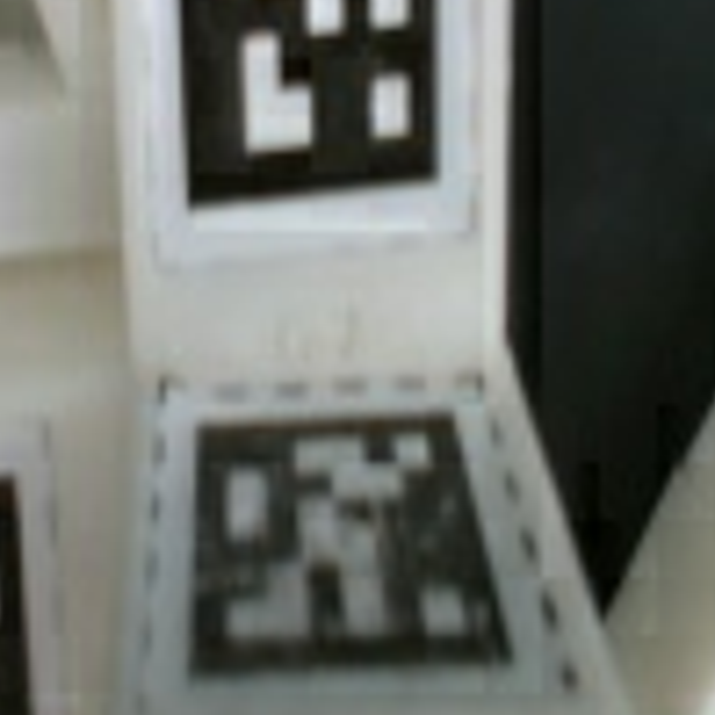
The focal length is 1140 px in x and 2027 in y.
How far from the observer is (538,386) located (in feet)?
0.692

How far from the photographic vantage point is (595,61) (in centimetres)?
19.7

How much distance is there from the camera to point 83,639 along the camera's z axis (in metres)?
0.093

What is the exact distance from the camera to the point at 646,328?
0.690 ft

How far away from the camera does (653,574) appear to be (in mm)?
210

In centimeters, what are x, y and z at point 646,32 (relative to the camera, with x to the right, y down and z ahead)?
(4.9, -3.1, 19.7)

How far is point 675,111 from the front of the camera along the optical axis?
201 millimetres

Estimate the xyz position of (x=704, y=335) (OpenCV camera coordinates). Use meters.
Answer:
(0.062, -0.002, 0.212)

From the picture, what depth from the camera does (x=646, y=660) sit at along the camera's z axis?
0.675 feet

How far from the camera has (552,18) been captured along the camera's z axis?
195 millimetres

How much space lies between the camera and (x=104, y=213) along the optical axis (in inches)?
4.16
